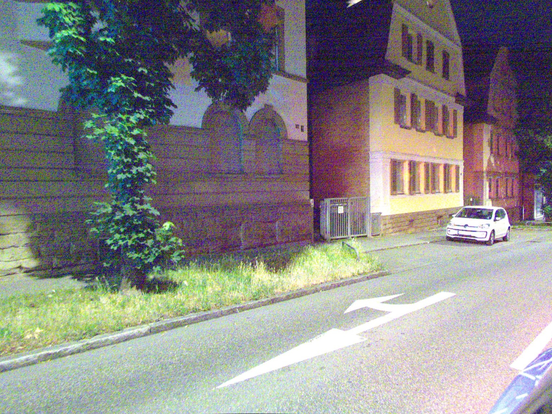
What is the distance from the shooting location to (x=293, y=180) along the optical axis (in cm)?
1107

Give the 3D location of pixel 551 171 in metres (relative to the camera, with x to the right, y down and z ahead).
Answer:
(17.80, -2.19, 23.33)

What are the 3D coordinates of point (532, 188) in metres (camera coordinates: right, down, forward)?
(24.66, -1.71, 34.66)

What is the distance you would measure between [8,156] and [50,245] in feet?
5.62

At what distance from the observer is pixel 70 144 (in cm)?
658

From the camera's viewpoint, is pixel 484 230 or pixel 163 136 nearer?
pixel 163 136

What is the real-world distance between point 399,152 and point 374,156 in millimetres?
1366

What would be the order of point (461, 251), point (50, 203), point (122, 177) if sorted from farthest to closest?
point (461, 251)
point (50, 203)
point (122, 177)

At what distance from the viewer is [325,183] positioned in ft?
56.4

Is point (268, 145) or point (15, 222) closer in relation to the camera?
point (15, 222)

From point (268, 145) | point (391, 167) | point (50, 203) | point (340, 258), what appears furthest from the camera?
point (391, 167)

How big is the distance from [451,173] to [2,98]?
2086 centimetres

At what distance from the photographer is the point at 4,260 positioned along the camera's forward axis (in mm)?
5848

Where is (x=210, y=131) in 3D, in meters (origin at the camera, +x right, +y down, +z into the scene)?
(-1.72, -1.91, 8.83)

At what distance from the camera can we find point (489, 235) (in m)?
13.6

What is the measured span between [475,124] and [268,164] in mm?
19931

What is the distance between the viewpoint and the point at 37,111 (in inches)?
243

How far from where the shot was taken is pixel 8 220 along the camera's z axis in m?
5.88

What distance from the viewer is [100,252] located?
7.01 meters

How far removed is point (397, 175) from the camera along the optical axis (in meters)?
15.6

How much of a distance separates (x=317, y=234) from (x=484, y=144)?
16.7 meters

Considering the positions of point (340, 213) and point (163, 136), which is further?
point (340, 213)

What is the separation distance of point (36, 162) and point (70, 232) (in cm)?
140
